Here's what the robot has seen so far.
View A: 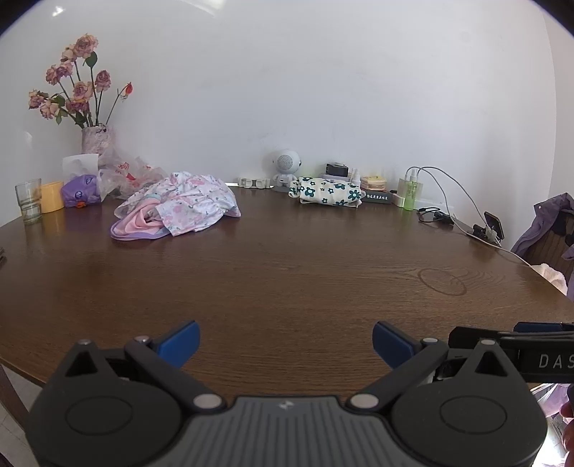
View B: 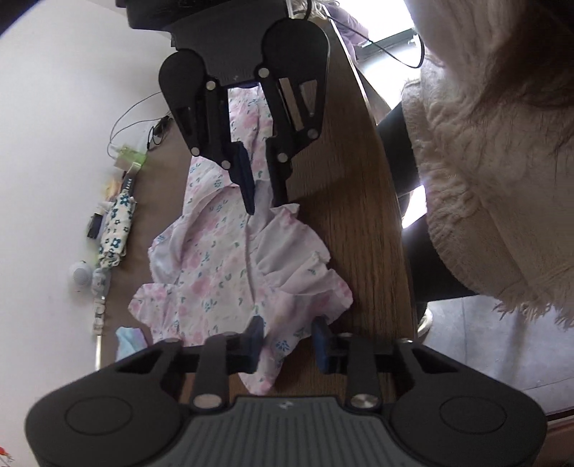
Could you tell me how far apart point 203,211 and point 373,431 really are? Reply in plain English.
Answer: Around 26.9 cm, point to point.
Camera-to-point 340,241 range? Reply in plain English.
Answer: It's 18.5 cm away.
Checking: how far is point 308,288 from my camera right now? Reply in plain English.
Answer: It's roughly 16.1 cm from the lens.
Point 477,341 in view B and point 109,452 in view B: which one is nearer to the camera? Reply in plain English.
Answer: Point 109,452 in view B, by the look of it.
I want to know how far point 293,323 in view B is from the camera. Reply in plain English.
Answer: Its depth is about 15.7 cm.
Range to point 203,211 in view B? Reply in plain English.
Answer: 27.5 cm.
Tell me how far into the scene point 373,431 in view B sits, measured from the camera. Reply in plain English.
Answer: The camera is 4.6 cm from point 373,431 in view B.
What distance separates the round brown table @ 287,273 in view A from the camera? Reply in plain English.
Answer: That's 32.4 cm.
